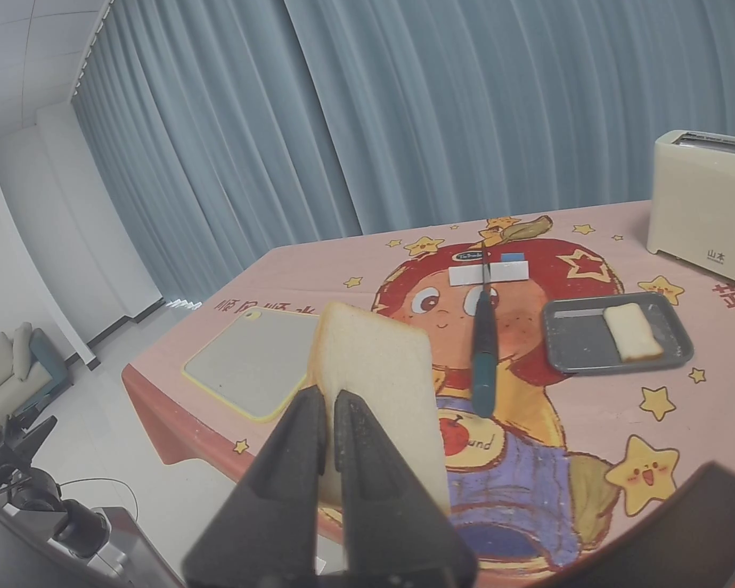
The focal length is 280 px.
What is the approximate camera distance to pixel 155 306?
2915 millimetres

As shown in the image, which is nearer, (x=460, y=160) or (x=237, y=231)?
(x=460, y=160)

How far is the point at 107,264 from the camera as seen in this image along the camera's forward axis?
237.7cm

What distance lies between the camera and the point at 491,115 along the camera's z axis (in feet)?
2.621

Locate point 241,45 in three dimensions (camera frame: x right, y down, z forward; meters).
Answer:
(-0.566, -1.152, 0.884)

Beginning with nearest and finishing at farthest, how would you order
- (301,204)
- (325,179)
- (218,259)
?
(325,179), (301,204), (218,259)

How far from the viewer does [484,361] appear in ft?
0.729

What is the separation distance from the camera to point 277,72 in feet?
3.047

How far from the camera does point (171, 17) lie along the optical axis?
846 mm

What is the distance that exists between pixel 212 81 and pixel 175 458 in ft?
5.463

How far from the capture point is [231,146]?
128.1cm

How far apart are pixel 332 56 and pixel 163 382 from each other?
47.69 inches

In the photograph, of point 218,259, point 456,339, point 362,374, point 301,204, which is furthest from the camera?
point 218,259

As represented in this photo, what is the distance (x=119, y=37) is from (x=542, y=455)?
289.9cm

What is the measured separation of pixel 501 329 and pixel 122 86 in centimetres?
279.3

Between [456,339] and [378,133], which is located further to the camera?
[378,133]

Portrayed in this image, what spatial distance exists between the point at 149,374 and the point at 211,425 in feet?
0.817

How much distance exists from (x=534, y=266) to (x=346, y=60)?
102.7 cm

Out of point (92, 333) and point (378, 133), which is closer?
point (378, 133)

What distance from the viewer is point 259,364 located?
38.4 cm

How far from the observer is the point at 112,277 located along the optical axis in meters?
2.453

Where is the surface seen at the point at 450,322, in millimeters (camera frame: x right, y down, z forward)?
(106, 38, 356)

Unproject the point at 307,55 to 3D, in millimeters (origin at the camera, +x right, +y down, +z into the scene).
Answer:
(-216, -936, 829)
